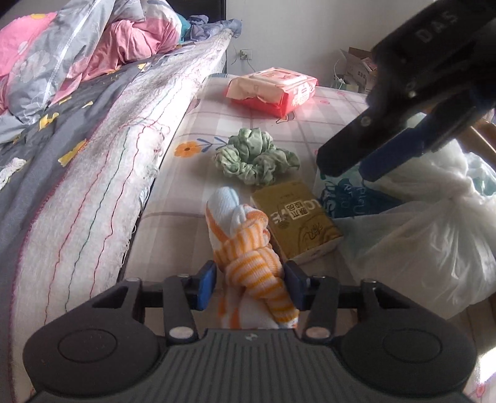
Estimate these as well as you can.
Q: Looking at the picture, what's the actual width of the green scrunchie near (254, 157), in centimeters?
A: 7.3
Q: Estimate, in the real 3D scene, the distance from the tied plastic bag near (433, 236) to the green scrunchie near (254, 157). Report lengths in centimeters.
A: 20.5
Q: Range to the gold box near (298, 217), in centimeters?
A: 19.1
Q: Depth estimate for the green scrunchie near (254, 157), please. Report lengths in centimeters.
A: 26.6
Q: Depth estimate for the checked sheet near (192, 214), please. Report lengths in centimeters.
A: 22.5
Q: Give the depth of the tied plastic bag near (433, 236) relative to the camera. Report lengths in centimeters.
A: 12.9
